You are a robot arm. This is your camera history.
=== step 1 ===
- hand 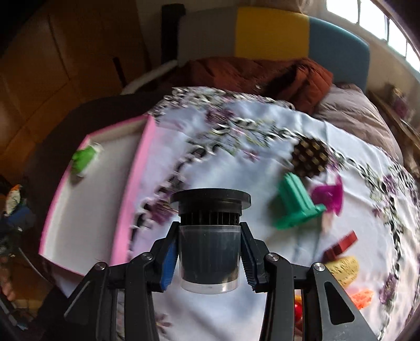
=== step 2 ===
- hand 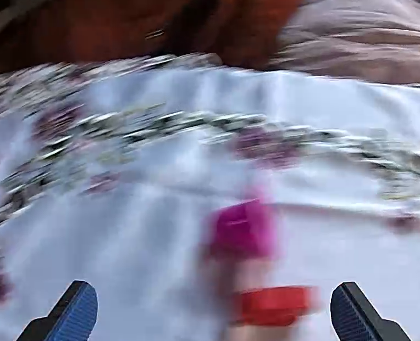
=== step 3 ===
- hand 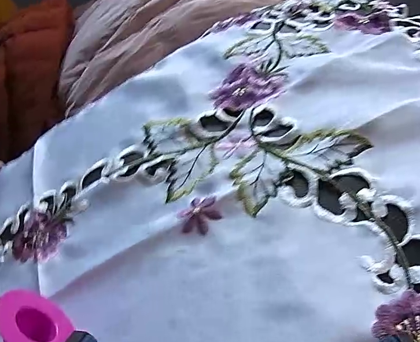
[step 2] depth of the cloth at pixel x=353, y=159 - 30.0 cm.
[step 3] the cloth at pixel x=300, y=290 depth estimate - 17.3 cm.
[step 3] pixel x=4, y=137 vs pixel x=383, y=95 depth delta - 27.4 cm.
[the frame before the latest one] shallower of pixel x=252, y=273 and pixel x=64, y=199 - Pixel x=252, y=273.
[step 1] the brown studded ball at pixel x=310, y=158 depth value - 19.3 cm.
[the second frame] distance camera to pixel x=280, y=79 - 39.0 cm.
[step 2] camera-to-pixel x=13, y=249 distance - 23.9 cm.
